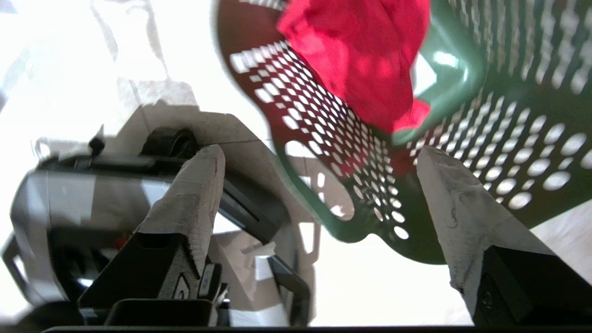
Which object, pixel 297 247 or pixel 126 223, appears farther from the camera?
pixel 297 247

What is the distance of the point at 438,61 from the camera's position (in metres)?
0.538

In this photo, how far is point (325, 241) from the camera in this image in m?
0.678

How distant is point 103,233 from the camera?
0.492m

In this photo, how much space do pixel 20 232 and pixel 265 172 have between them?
450 mm

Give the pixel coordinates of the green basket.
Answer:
[462,138]

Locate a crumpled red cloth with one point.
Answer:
[365,55]

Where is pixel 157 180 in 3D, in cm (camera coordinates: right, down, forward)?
(-20.4, 1.8, 43.4)

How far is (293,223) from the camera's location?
667 millimetres

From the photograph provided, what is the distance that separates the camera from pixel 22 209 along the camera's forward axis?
498 millimetres

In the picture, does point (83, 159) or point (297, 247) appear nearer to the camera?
point (83, 159)

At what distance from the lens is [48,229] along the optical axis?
510 millimetres

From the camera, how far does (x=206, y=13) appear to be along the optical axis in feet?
1.686

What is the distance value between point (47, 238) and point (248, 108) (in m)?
0.422

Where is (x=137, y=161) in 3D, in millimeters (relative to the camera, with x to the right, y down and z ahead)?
(-255, -10, 471)

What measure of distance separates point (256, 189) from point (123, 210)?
0.247 m

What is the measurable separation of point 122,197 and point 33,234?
8.77 inches

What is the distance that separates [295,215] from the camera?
66.0 cm
